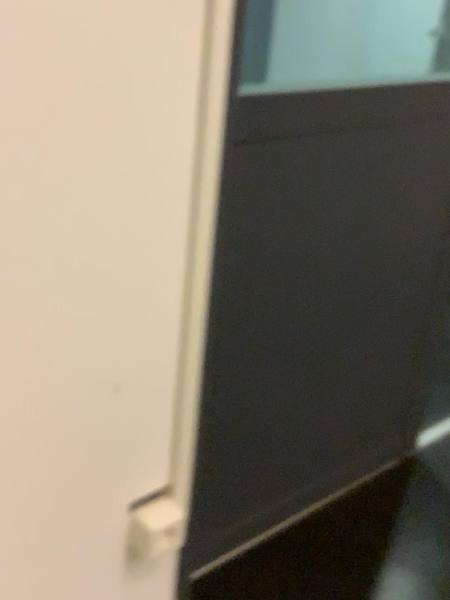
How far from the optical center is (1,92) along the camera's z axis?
0.86 meters

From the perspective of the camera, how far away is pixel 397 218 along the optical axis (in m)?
1.66

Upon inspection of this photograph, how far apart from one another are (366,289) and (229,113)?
717 mm

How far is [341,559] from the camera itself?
1.78 meters

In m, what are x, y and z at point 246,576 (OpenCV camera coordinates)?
(0.05, 0.61, 1.73)

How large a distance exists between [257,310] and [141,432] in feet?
1.20

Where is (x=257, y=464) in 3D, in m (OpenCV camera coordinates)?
(0.07, 0.37, 1.74)

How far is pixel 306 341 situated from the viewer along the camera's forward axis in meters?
1.64

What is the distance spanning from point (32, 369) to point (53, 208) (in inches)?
9.1

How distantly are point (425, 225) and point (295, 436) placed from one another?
0.57 metres

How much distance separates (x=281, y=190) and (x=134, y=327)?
16.2 inches

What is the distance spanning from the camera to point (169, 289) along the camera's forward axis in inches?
45.3

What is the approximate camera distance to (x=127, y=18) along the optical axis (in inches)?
36.2

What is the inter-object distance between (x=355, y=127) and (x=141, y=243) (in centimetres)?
58

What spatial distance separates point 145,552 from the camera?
136 cm

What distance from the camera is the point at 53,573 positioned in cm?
125

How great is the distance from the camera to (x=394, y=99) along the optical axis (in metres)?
1.46

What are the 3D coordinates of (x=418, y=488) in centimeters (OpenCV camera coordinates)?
(51, 50, 202)
